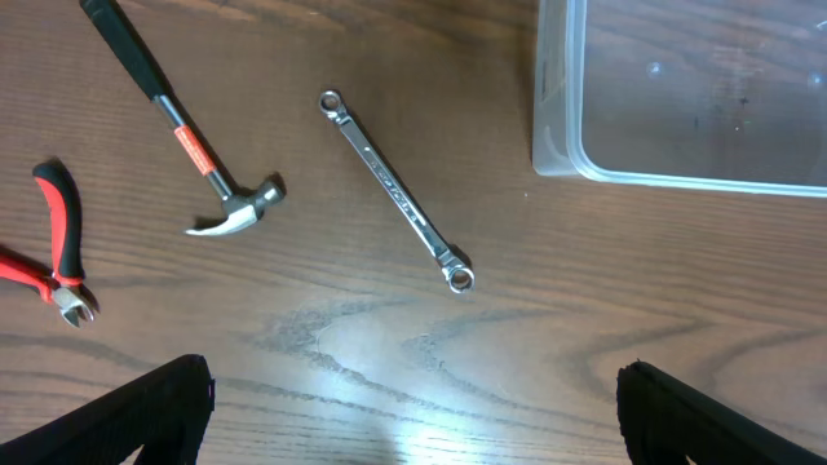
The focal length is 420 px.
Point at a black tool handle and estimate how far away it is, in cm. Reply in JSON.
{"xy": [53, 176], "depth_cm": 27.8}
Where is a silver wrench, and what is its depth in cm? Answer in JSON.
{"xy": [458, 271], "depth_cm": 29.5}
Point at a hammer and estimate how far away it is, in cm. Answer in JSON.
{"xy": [242, 207], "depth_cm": 27.9}
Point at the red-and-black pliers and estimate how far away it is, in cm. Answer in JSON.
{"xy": [58, 286], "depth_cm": 28.1}
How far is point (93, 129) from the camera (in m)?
0.28
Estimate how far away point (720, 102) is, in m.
0.30
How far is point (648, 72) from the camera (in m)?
0.30
